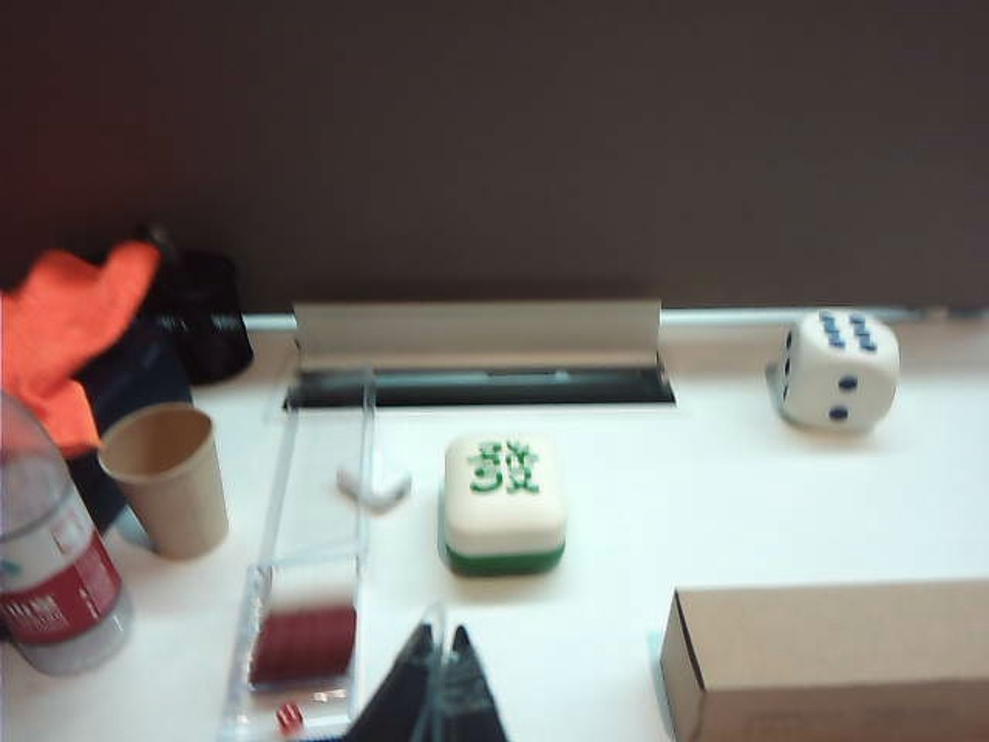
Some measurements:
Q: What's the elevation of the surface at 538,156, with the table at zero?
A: Its height is 19.5cm.
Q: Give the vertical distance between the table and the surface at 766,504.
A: It's 0.0cm up.
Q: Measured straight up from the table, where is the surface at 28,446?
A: Its height is 16.5cm.
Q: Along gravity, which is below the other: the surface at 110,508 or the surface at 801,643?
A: The surface at 110,508 is lower.
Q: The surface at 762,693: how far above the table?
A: It's 6.4cm up.
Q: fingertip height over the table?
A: The tips are 33.3cm up.
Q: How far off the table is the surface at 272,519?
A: Its height is 0.0cm.
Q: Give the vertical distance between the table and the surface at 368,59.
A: Its height is 27.8cm.
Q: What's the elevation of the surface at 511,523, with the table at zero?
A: It's 5.5cm up.
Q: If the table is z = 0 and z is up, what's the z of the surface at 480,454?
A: It's 6.3cm up.
